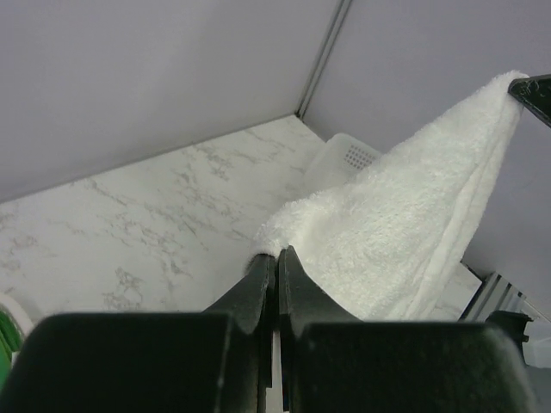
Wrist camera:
**Question:** Depth estimate for the spot at x=295, y=46, please.
Options: 88 centimetres | 35 centimetres | 55 centimetres
**Answer:** 88 centimetres

**Question:** Range to the spot at x=83, y=171?
Options: 37 centimetres | 20 centimetres | 128 centimetres | 69 centimetres
**Answer:** 69 centimetres

**Question:** Check whether the distance from the camera to the spot at x=345, y=82 exceeds 54 centimetres.
Options: Yes | No
**Answer:** Yes

**Question:** The spot at x=467, y=278 and the spot at x=186, y=64: which one is nearer to the camera?
Options: the spot at x=186, y=64 | the spot at x=467, y=278
**Answer:** the spot at x=186, y=64

**Question:** How far does the spot at x=509, y=321 lie from the point of view of this shot?
Options: 38 centimetres | 138 centimetres | 89 centimetres | 58 centimetres
**Answer:** 58 centimetres

**Question:** Give me the range from the camera to the spot at x=237, y=263.
Options: 34 centimetres | 66 centimetres | 248 centimetres | 128 centimetres
**Answer:** 66 centimetres

**Question:** Any idea how far the spot at x=237, y=263 is from the spot at x=295, y=46?
Options: 8 centimetres | 15 centimetres | 59 centimetres | 30 centimetres
**Answer:** 59 centimetres

